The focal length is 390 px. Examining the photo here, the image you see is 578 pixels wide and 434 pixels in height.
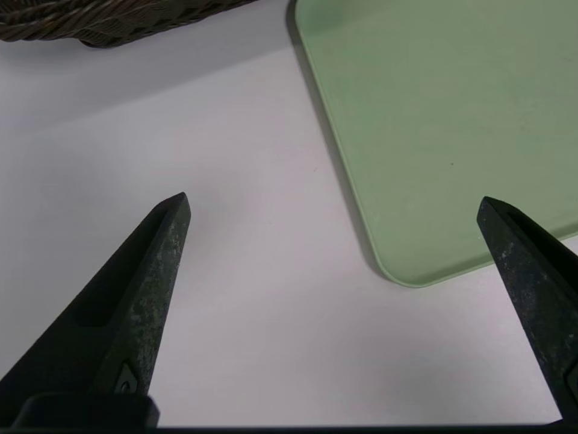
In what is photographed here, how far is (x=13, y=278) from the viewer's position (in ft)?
1.077

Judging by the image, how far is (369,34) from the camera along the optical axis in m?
0.327

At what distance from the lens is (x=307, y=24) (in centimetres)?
33.0

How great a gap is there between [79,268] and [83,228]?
0.109 feet

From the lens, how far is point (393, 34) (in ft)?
1.071

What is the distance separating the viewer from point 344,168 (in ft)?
1.060

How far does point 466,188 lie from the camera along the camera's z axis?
1.040ft

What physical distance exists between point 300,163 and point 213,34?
0.134 meters

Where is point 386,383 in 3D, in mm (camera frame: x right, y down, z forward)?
(80, 135, 312)

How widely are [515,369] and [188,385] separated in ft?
0.883

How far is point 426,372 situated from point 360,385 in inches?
2.16

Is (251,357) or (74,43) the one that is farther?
(74,43)

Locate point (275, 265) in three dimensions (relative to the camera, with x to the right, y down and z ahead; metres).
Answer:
(-0.011, 0.040, 0.321)

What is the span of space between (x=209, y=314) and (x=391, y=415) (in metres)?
0.169

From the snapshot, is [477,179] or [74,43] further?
[74,43]

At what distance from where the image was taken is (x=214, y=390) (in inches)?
12.48

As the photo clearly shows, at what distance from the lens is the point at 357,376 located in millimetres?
313

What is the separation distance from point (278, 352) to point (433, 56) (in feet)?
0.917

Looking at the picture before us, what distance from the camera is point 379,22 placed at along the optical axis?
1.075 ft

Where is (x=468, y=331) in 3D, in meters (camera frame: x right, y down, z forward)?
(0.148, 0.094, 0.312)
